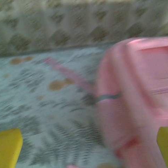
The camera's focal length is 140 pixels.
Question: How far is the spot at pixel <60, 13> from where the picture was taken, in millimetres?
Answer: 427 millimetres.

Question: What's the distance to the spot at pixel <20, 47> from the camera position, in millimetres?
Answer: 489 millimetres.

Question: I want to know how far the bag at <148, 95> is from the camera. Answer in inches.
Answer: 7.2 inches.

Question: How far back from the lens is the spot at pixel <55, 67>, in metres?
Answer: 0.419 metres.

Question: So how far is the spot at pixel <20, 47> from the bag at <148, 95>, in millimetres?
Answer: 463 millimetres.

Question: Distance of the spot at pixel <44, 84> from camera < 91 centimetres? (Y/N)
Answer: Y.

